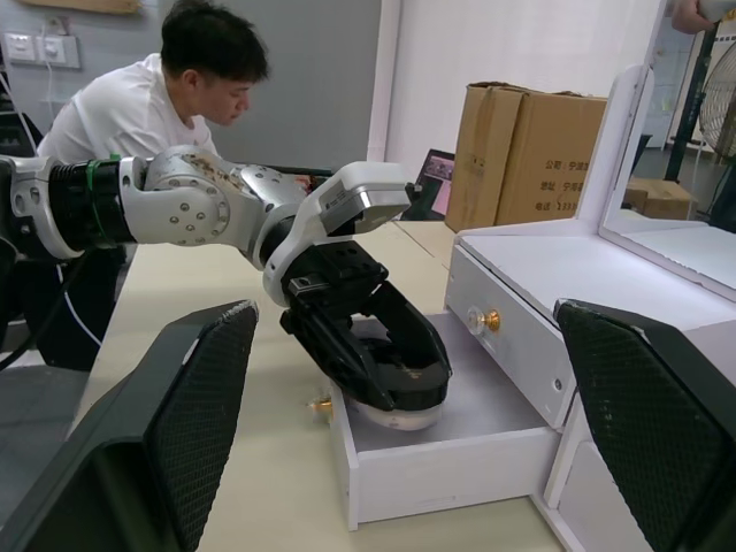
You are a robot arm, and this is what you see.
Ranking the point at (491, 152) and the person at (150, 92) by distance from the camera, which comes out farther?
The person at (150, 92).
So how far away from us is the point at (225, 207) in this picture?
Around 29 centimeters.
Looking at this photo, what's the depth of the point at (524, 492)?
Around 26 centimeters.
the camera and the point at (684, 400) less than 10 centimeters apart?
Yep.
